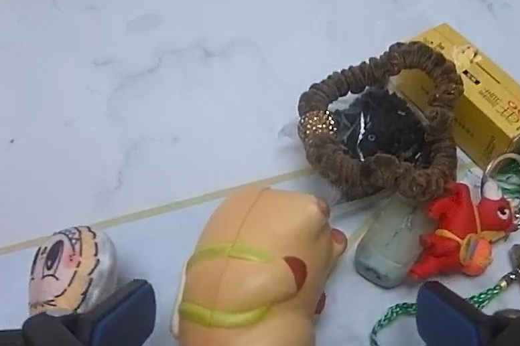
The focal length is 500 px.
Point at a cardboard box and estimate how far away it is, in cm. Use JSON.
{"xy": [494, 109], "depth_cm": 20.3}
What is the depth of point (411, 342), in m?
0.175
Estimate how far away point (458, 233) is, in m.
0.178
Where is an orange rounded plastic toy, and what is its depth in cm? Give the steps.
Pixel: (252, 296)
Edges: (182, 282), (314, 321)
Size in pixels = sqrt((314 - 182)^2 + (321 - 282)^2) = 138 px
Real size: about 4.2 cm
Depth = focal length * real size / size in pixels = 500 * 4.2 / 138 = 15.2 cm
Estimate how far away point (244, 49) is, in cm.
26.5
